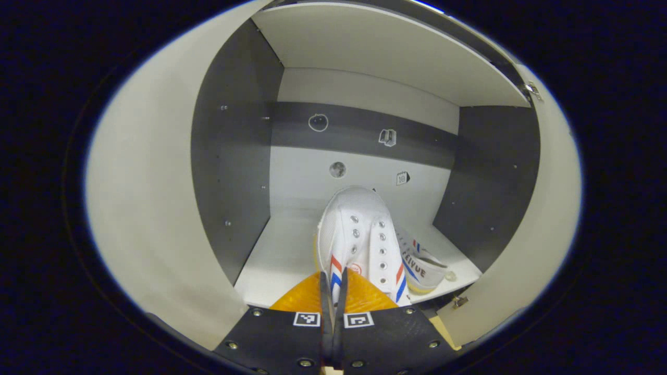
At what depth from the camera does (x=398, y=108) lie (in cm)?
36.5

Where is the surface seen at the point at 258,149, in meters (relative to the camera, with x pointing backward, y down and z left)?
(-0.297, -0.090, 0.148)

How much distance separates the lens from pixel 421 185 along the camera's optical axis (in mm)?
459

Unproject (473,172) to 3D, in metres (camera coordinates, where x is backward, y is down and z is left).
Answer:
(-0.351, -0.055, -0.410)

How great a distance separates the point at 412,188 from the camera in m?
0.463

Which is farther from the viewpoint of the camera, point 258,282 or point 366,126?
point 366,126

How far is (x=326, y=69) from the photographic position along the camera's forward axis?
1.030ft

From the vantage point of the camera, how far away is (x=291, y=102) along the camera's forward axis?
1.137 ft

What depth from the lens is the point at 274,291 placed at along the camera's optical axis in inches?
7.85

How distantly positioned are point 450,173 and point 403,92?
1.060ft

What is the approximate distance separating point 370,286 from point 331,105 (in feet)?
1.333

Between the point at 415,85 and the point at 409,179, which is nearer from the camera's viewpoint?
the point at 415,85

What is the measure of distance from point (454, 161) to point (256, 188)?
574mm

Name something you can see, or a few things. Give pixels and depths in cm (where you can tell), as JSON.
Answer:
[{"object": "white shoe", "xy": [359, 237]}, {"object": "shoe cabinet", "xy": [229, 156]}, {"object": "shelf", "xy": [276, 260], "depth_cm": 27.3}]

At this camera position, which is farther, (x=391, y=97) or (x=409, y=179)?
(x=409, y=179)

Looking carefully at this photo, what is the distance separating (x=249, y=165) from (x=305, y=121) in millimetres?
193

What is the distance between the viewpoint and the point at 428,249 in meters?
0.378

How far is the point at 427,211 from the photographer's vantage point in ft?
1.659
